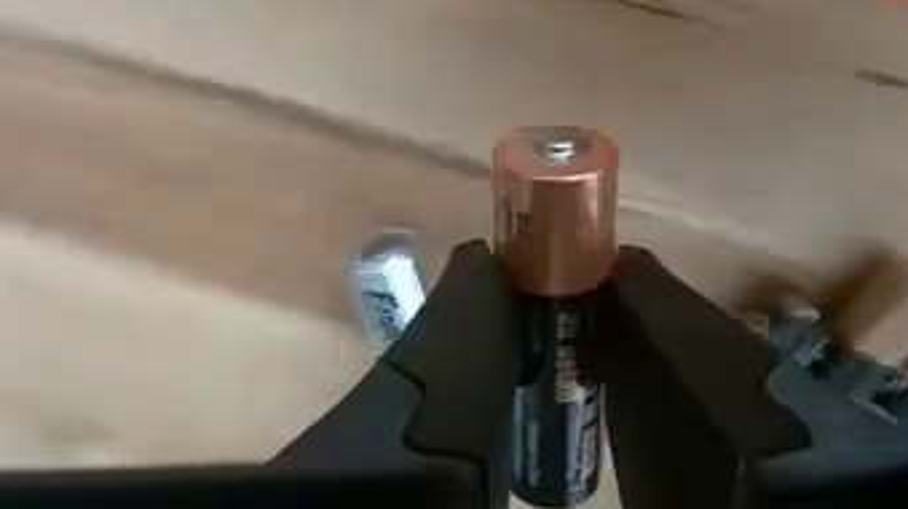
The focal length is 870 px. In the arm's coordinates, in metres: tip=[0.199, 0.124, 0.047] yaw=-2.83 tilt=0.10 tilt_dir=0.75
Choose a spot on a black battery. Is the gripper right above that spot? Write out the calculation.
Black battery: at (561, 416)
Going straight down, the gripper lands at: (571, 285)
Gap right in the picture ≈ -0.001 m
Gap up in the picture ≈ -0.007 m
Picture right, in the arm's axes = (cos(yaw), sin(yaw)) = (cos(-2.83), sin(-2.83)) = (-0.952, -0.307)
Picture up, in the arm's axes = (-sin(yaw), cos(yaw)) = (0.307, -0.952)
Move = gap right * picture right + gap up * picture up = -0.001 * (-0.952, -0.307) + (-0.007) * (0.307, -0.952) = (-0.001, 0.007) m
Goal = tip + move = (0.199, 0.124) + (-0.001, 0.007) = (0.198, 0.131) m
Distance to move = sqrt((-0.001)^2 + 0.007^2) = 0.007 m
Lined up (within 0.02 m)? 0.007 < 0.02, so yes
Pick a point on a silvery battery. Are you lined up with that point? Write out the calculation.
Silvery battery: at (389, 287)
Going straight down, the gripper lands at: (571, 285)
Gap right in the picture ≈ -0.034 m
Gap up in the picture ≈ -0.034 m
Picture right, in the arm's axes = (cos(yaw), sin(yaw)) = (cos(-2.83), sin(-2.83)) = (-0.952, -0.307)
Picture up, in the arm's axes = (-sin(yaw), cos(yaw)) = (0.307, -0.952)
Move = gap right * picture right + gap up * picture up = -0.034 * (-0.952, -0.307) + (-0.034) * (0.307, -0.952) = (0.022, 0.043) m
Goal = tip + move = (0.199, 0.124) + (0.022, 0.043) = (0.221, 0.167) m
Distance to move = sqrt(0.022^2 + 0.043^2) = 0.048 m
Lined up (within 0.02 m)? 0.048 >= 0.02, so no
